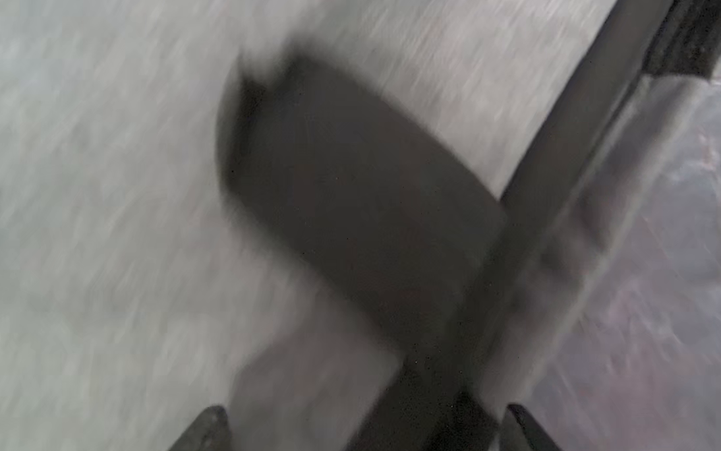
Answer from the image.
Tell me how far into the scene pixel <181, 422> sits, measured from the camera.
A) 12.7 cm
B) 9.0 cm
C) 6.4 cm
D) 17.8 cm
B
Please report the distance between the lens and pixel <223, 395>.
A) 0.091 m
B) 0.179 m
A
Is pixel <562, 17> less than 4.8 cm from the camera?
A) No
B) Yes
A
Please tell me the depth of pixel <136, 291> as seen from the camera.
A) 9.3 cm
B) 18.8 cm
A
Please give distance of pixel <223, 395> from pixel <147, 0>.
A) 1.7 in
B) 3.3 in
B
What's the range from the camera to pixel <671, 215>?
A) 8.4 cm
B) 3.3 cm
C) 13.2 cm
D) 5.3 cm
C
